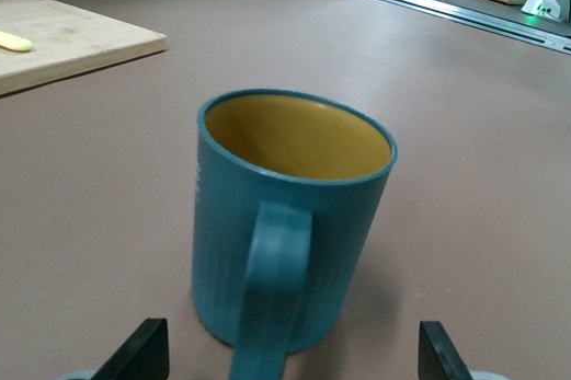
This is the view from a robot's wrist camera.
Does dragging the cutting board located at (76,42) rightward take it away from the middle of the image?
no

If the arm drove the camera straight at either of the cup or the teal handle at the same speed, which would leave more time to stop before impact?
the cup

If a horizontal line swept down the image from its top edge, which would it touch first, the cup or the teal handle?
the cup

